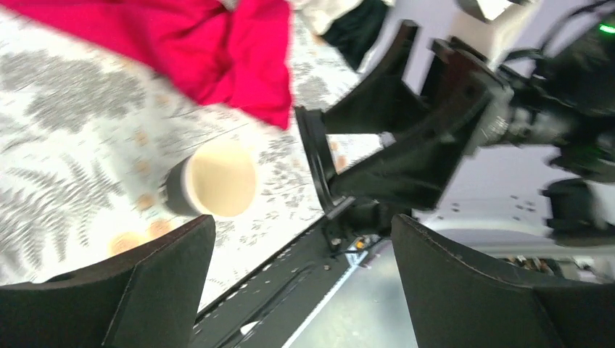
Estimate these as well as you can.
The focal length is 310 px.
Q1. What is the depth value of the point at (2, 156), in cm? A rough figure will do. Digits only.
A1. 29

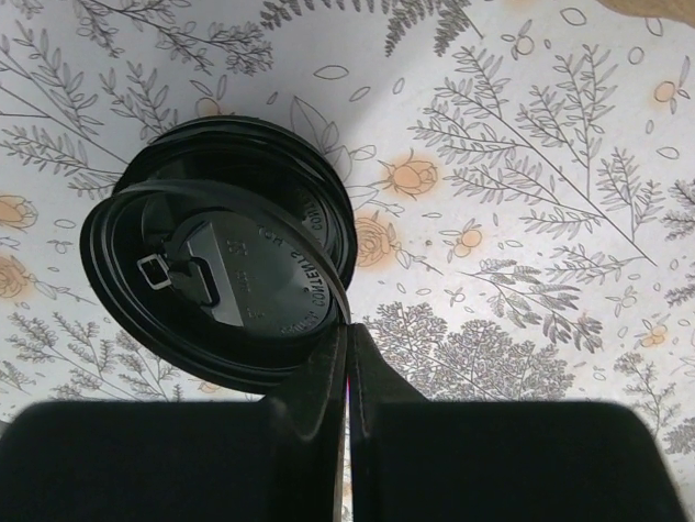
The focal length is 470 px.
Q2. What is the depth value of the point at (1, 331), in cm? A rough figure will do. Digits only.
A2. 24

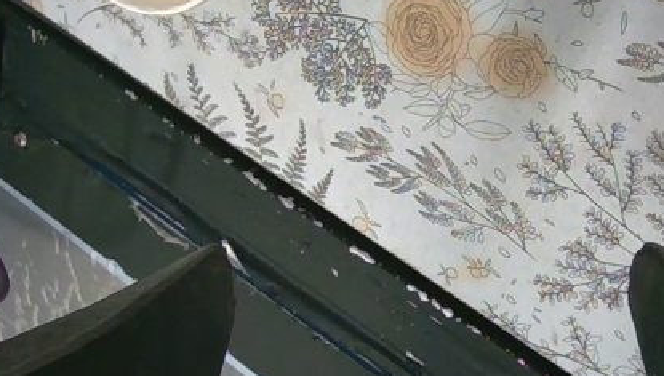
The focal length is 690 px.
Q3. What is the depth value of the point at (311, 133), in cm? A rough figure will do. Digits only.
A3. 35

